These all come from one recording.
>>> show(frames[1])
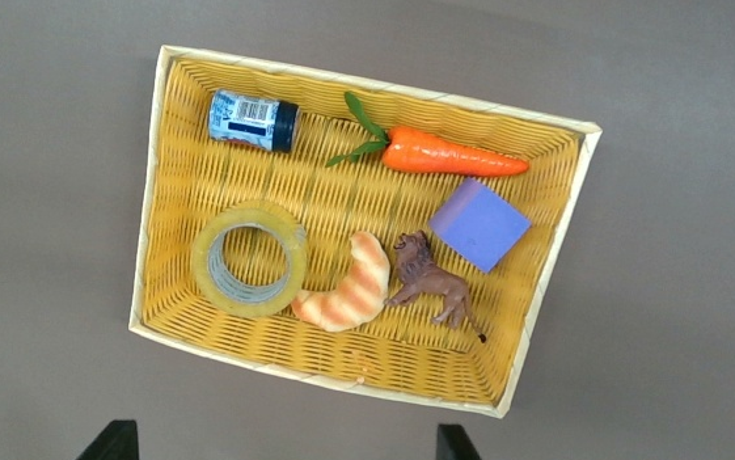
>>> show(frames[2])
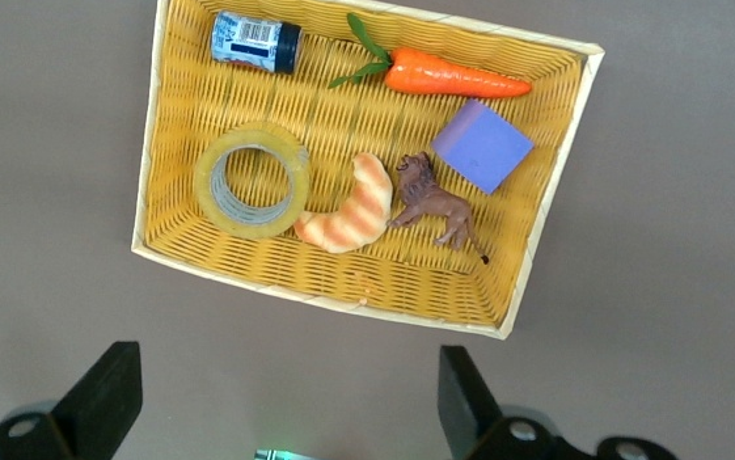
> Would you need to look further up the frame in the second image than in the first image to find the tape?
yes
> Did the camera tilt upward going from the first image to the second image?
no
